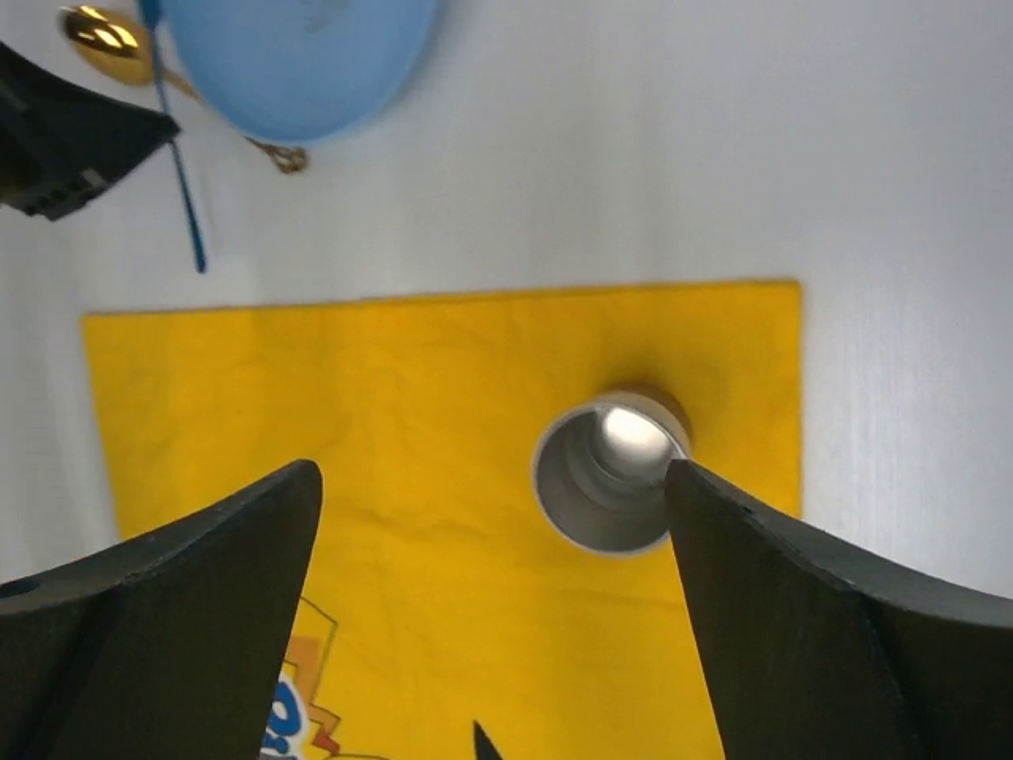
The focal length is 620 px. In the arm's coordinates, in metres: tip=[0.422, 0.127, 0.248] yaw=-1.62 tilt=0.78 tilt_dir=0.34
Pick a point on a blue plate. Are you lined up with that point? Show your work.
Blue plate: at (296, 72)
Where the gripper would land if lowered vertically: (634, 360)
Error right in the image ≈ -0.220 m
Error up in the image ≈ 0.177 m
Image right, in the arm's axes = (cos(yaw), sin(yaw)) = (cos(-1.62), sin(-1.62)) = (-0.049, -0.999)
Image up, in the arm's axes = (-sin(yaw), cos(yaw)) = (0.999, -0.049)
Move = error right · image right + error up · image up = -0.220 · (-0.049, -0.999) + 0.177 · (0.999, -0.049) = (0.188, 0.211) m
Goal = tip + move = (0.422, 0.127) + (0.188, 0.211) = (0.610, 0.338) m
Length of the move = √(0.188² + 0.211²) = 0.283 m
Lined up (within 0.02 m)? 0.283 ≥ 0.02, so no
